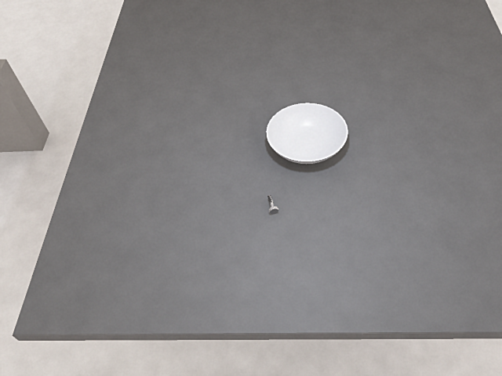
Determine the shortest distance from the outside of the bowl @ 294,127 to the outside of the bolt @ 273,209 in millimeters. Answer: 88
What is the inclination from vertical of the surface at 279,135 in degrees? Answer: 49
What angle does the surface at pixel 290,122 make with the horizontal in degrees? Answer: 43
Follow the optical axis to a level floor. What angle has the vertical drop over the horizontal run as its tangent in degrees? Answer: 52
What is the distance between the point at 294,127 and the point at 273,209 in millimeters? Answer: 245
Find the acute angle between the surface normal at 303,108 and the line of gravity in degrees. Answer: 62
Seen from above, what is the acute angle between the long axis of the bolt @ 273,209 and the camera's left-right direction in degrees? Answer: 77
